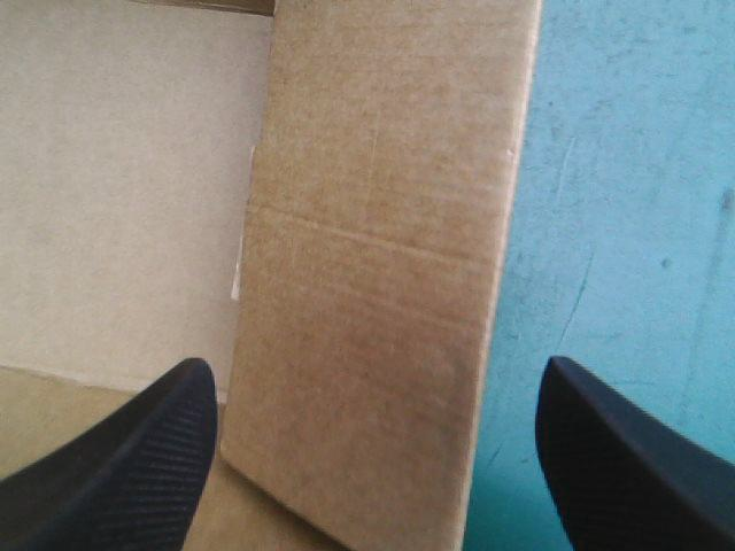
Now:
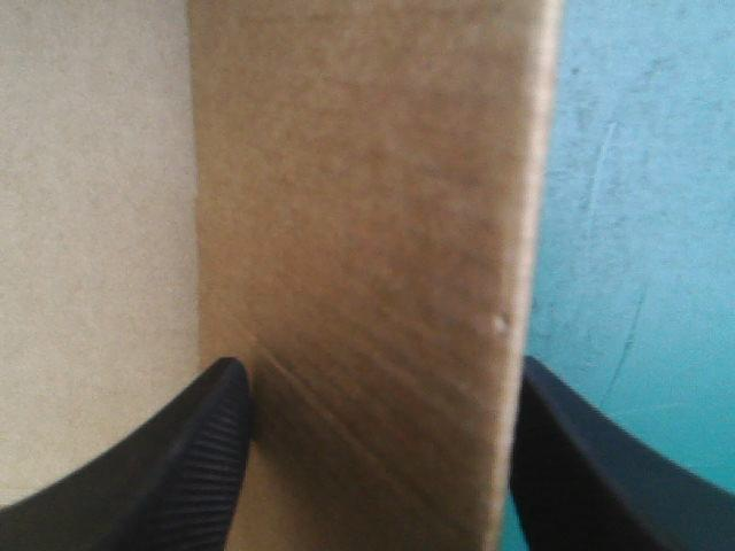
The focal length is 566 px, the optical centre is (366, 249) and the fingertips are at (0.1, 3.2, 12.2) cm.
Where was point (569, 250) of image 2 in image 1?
[543, 220]
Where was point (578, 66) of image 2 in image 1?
[552, 100]
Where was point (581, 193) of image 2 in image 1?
[553, 181]
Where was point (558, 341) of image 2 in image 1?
[535, 283]
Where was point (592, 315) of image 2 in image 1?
[558, 265]
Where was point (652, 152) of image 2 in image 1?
[598, 157]
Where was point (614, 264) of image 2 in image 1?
[574, 231]
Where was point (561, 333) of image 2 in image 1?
[537, 278]
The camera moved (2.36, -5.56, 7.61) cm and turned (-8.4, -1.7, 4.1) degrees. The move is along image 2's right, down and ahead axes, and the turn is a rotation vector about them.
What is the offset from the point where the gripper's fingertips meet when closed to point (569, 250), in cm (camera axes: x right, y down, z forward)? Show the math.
Match in image 1: (543, 220)
Lens distortion: small
Without the rotation = (543, 220) rotated by (8.4, 1.7, -4.1) degrees = (560, 121)
Shift in y = 121 - 250 = -129 px
Pixels from centre = 121 - 249 = -128 px
Depth = (focal length * move down - pixels from centre * move ahead) / shift = (566 * (-5.56) - (-128) * 7.61) / (-129) = (-3146.96 - (-974.08)) / (-129) = -2172.88 / (-129) = 16.8 cm
Right of the camera = (x - centre x) * depth / focal length = (569 - 366) * 16.8 / 566 = 6.0 cm
Down from the camera = (y - centre y) * depth / focal length = (250 - 249) * 16.8 / 566 = 0.0 cm
From the fingertips = (right, down, depth) - fingertips = (6.0, 0.0, 16.8) - (0.1, 3.2, 12.2) = (5.9, -3.2, 4.6) cm
Between the fingers? no
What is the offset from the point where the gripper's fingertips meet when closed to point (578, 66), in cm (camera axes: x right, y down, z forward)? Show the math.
Match in image 1: (552, 100)
Lens distortion: small
Without the rotation = (552, 100) rotated by (8.4, 1.7, -4.1) degrees = (566, -10)
Shift in y = -10 - 66 = -76 px
Pixels from centre = -10 - 249 = -259 px
Depth = (focal length * move down - pixels from centre * move ahead) / shift = (566 * (-5.56) - (-259) * 7.61) / (-76) = (-3146.96 - (-1970.99)) / (-76) = -1175.97 / (-76) = 15.5 cm
Right of the camera = (x - centre x) * depth / focal length = (578 - 366) * 15.5 / 566 = 5.8 cm
Down from the camera = (y - centre y) * depth / focal length = (66 - 249) * 15.5 / 566 = -5.0 cm
From the fingertips = (right, down, depth) - fingertips = (5.8, -5.0, 15.5) - (0.1, 3.2, 12.2) = (5.7, -8.2, 3.3) cm
Between the fingers? no
